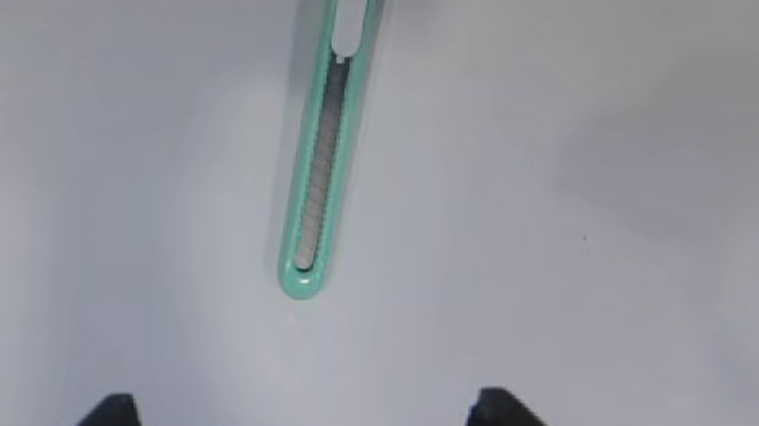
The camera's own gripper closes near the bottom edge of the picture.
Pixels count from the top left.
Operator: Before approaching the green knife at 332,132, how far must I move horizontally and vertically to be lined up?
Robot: 0.5 in to the right, 0.0 in up
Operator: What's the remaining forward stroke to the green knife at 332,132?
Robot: Around 6.0 in
